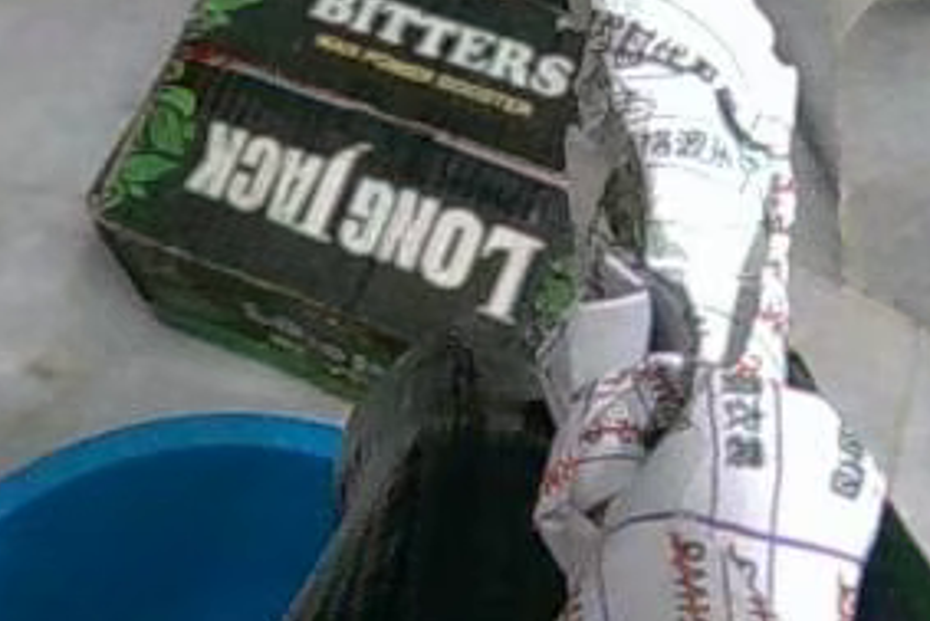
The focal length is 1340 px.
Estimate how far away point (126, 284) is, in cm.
73.5
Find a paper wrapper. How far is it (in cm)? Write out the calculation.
Location: (711, 497)
Edge pixels: (542, 496), (871, 533)
Span in pixels = √((871 - 542)² + (533 - 496)²) = 331 px
Physical span ≈ 1.6 cm
Distance = focal length × physical span / span in pixels = 1340 × 1.6 / 331 = 6.5 cm
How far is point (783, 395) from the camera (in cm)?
6.3
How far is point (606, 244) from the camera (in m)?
0.070
